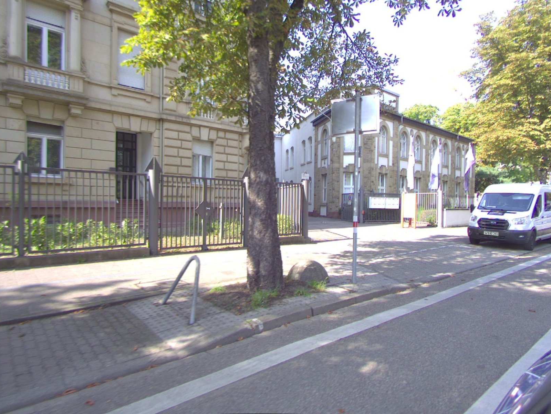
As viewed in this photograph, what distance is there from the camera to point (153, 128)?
14171 millimetres

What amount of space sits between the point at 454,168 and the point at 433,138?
4.80 m

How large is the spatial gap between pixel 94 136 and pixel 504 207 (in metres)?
15.6

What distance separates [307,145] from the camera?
105 feet

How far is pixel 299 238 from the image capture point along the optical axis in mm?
11646

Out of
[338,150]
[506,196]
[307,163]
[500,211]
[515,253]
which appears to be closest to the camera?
[515,253]

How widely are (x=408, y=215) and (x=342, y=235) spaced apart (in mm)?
6274

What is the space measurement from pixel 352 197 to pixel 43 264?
18.0m

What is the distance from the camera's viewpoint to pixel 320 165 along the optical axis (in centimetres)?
2856

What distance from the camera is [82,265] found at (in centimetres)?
693

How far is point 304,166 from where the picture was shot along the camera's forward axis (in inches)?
1281

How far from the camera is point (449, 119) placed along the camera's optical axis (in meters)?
46.3

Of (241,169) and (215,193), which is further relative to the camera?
(241,169)

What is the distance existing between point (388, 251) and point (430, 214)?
11249mm

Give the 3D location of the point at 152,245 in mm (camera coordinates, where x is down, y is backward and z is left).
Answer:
(914, -8317, 3044)

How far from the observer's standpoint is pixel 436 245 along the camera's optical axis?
12.3 metres

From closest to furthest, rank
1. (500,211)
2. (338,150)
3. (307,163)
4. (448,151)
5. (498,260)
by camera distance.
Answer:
(498,260), (500,211), (338,150), (307,163), (448,151)

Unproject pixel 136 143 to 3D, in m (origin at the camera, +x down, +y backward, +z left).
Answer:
(-2.84, -15.65, 6.50)

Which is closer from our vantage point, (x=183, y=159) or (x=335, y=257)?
(x=335, y=257)

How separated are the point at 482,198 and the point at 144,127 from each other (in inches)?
553

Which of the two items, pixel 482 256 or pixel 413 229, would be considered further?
pixel 413 229

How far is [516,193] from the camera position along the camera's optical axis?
13508mm

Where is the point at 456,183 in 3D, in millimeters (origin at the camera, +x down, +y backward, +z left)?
(-2301, -34924, -18064)
